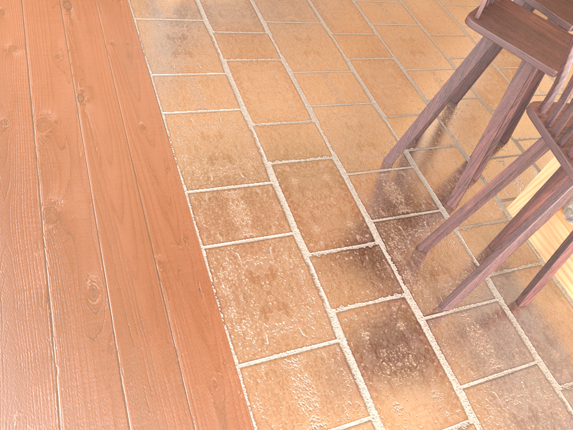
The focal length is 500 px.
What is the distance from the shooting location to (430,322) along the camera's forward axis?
2079mm

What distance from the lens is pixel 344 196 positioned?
7.93 feet

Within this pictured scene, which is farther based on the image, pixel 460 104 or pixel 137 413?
pixel 460 104

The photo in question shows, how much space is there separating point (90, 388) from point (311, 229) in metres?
1.09

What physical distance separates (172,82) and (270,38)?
800 millimetres

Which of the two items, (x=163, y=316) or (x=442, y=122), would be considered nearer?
(x=163, y=316)

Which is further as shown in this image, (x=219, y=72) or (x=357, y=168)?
(x=219, y=72)

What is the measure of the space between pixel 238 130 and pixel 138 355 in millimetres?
1250

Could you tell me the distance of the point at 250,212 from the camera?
2.22 metres

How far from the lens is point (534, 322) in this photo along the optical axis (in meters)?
2.21

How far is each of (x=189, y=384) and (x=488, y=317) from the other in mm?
1308

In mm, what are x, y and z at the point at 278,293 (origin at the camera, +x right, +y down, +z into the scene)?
(-30, 316, 1993)

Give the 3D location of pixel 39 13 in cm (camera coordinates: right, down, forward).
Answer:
(-136, -111, 273)

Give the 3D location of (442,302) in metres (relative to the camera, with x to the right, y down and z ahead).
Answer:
(0.67, 0.37, 2.13)

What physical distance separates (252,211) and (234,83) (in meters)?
0.91

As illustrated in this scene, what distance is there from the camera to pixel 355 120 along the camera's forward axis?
280 centimetres

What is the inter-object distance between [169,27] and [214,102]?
0.68m

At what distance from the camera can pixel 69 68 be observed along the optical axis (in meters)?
2.51

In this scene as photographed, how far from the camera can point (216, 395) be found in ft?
5.54

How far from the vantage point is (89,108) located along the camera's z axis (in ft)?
7.79

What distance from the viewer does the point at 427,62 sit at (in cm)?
339

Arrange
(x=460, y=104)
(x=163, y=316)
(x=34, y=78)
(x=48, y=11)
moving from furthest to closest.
(x=460, y=104) → (x=48, y=11) → (x=34, y=78) → (x=163, y=316)

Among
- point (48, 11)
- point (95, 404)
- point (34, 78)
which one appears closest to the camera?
point (95, 404)
